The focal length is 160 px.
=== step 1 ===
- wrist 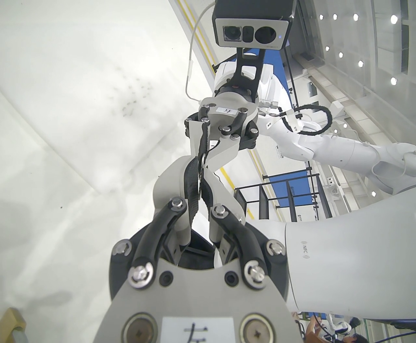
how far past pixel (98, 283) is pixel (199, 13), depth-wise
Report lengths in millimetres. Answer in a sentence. Behind pixel (98, 283), at a greater camera distance, sits pixel (199, 13), by 2007 millimetres.
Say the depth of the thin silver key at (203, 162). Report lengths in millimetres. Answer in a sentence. The z-distance from the camera to the thin silver key at (203, 162) is 142 millimetres.
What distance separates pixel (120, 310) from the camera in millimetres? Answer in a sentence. Pixel (120, 310) appears at a camera distance of 52 millimetres.
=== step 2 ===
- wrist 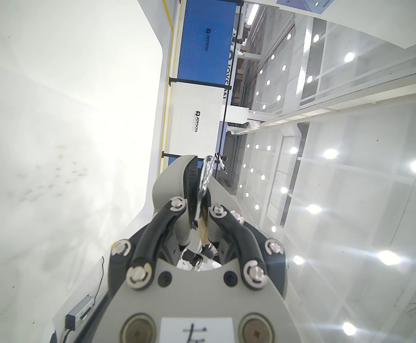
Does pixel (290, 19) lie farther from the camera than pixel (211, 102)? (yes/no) Yes.
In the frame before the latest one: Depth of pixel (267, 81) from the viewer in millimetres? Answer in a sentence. The camera sees pixel (267, 81) at a depth of 256 millimetres.
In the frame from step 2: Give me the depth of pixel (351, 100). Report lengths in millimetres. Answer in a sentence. The picture puts pixel (351, 100) at a depth of 5366 millimetres.
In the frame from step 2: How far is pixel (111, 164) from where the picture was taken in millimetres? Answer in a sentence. The picture puts pixel (111, 164) at a depth of 346 millimetres.
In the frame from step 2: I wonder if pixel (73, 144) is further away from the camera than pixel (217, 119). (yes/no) No.
